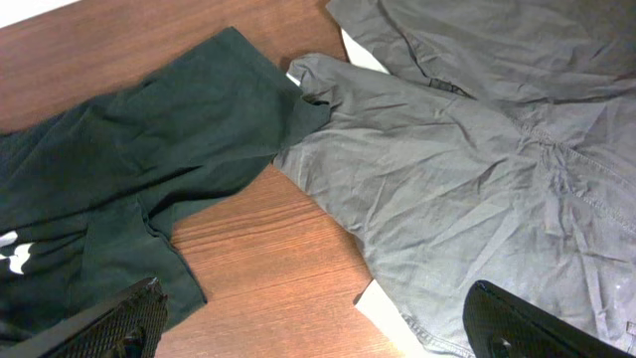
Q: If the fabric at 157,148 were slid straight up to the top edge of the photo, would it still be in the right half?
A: no
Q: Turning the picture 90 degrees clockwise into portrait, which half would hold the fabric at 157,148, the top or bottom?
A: top
